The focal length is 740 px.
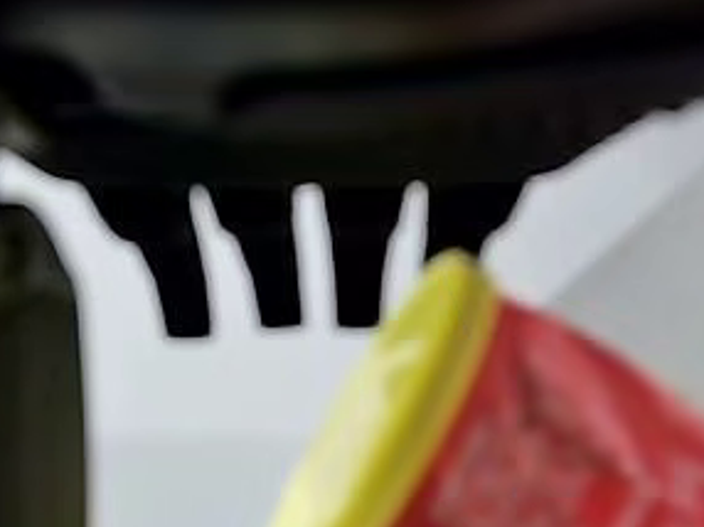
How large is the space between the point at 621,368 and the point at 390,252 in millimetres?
40

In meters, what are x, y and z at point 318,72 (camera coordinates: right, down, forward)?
(-0.003, -0.015, 0.062)

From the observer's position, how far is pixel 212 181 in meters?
0.07

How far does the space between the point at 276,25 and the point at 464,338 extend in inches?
2.32

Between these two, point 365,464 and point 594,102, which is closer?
point 594,102

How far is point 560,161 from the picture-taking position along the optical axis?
0.08 meters

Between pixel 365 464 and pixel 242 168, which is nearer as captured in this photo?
pixel 242 168

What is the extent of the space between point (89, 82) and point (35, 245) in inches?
0.75

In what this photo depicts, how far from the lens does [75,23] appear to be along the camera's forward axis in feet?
0.19

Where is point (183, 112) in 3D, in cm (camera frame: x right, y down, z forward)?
(-1.4, -1.3, 6.5)

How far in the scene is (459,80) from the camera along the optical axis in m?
0.06

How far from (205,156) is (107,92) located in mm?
11

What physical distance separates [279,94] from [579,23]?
0.03 metres

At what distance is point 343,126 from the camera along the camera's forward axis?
69 mm

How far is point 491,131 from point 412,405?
44 mm

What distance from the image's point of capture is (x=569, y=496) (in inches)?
4.01

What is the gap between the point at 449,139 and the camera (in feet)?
0.24

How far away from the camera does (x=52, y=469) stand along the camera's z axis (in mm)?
78

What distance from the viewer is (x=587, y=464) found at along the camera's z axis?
103 millimetres

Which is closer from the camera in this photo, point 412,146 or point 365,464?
point 412,146

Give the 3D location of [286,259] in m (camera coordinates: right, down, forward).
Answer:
(-0.011, 0.000, 0.121)
